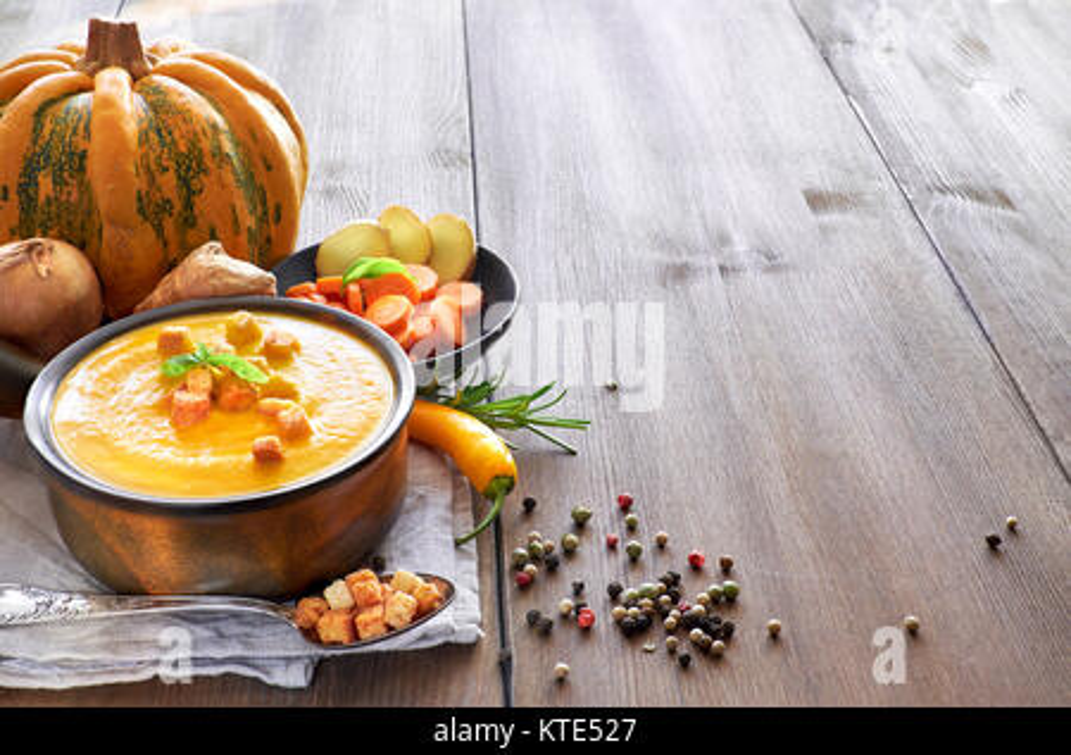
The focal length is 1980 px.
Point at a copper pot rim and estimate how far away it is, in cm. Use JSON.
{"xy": [224, 501], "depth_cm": 72.2}
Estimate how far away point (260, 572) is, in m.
0.744
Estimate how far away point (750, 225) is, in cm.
104.2
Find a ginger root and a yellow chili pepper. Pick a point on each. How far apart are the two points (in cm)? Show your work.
Ginger root: pixel (210, 279), depth: about 84.3 cm
Yellow chili pepper: pixel (467, 453), depth: about 82.2 cm
Difference in the image plane: about 13.2 cm
Depth difference = 84.3 - 82.2 = 2.1 cm
Straight-line distance = sqrt(difference in the image plane^2 + depth difference^2) = sqrt(13.2^2 + 2.1^2) = 13.4 cm
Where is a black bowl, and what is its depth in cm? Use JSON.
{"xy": [491, 313], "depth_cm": 89.6}
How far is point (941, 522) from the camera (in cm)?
81.4
